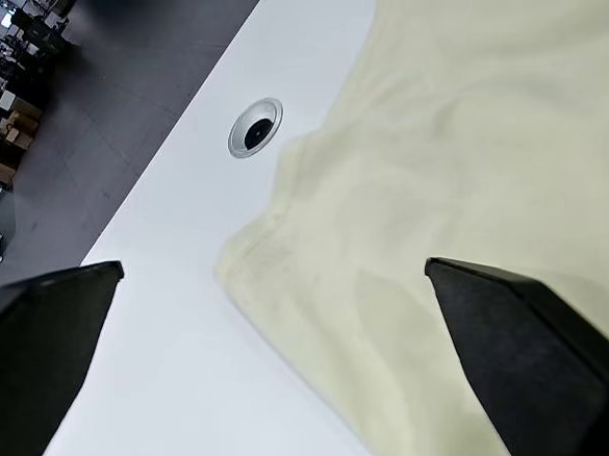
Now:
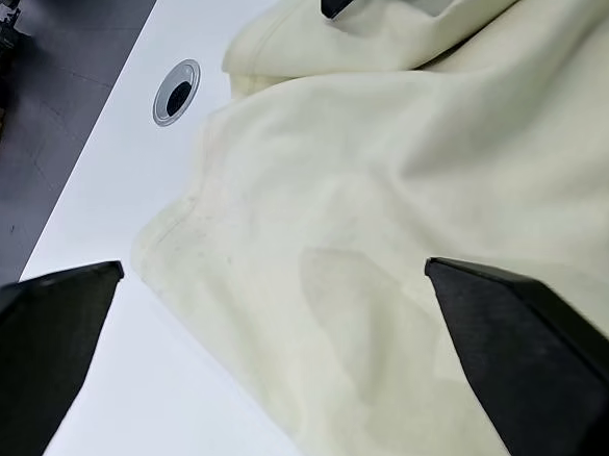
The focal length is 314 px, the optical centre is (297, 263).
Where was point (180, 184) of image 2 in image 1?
[258, 217]
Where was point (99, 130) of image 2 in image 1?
[168, 152]
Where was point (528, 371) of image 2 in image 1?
on the gripper
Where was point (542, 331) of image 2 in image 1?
on the gripper
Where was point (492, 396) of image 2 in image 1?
on the gripper
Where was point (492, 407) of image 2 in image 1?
on the gripper
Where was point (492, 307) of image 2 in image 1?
on the gripper
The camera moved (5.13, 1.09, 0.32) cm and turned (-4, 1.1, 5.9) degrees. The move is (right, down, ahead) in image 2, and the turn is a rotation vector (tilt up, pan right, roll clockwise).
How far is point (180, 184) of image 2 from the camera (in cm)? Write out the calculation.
Match in image 1: (258, 217)
Lens distortion: small
Without the rotation = (258, 217) rotated by (4, -1.1, -5.9) degrees = (246, 199)
Parallax in x = 246 − 180 = 66 px
Pixels from centre = 246 − 297 = -51 px
Depth = (focal length × move right − pixels from centre × move ahead) ÷ parallax = (314 × 5.13 − (-51) × 0.32) ÷ 66 = (1610.82 − (-16.32)) ÷ 66 = 1627.14 ÷ 66 = 24.7 cm
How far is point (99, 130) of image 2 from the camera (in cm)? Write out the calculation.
Match in image 1: (168, 152)
Lens distortion: small
Without the rotation = (168, 152) rotated by (4, -1.1, -5.9) degrees = (145, 140)
Parallax in x = 145 − 99 = 46 px
Pixels from centre = 145 − 297 = -152 px
Depth = (focal length × move right − pixels from centre × move ahead) ÷ parallax = (314 × 5.13 − (-152) × 0.32) ÷ 46 = (1610.82 − (-48.64)) ÷ 46 = 1659.46 ÷ 46 = 36.1 cm
